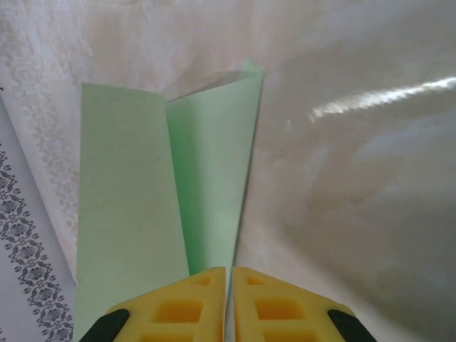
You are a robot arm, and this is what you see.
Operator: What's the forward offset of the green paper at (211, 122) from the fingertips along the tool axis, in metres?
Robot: 0.038 m from the fingertips.
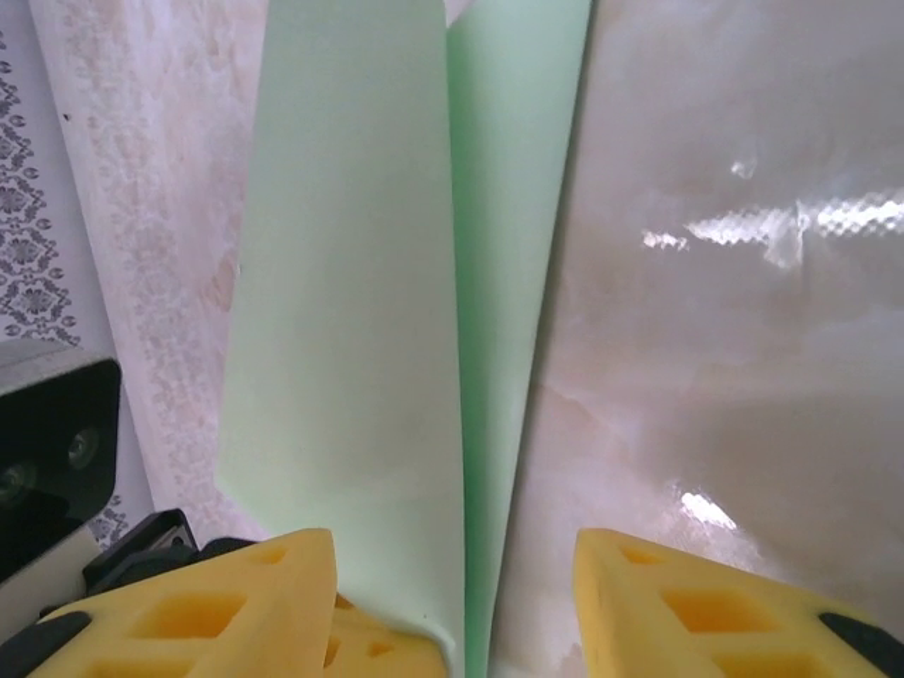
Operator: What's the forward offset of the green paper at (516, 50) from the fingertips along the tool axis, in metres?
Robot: 0.053 m from the fingertips.
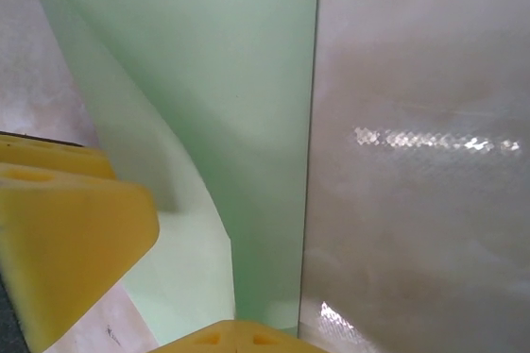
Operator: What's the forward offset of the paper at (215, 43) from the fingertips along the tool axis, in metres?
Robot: 0.046 m from the fingertips.
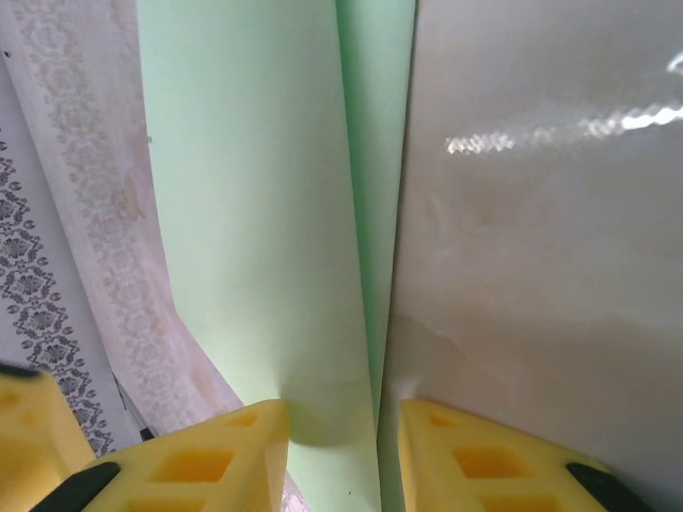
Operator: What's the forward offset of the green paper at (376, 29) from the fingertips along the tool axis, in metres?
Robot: 0.011 m from the fingertips.
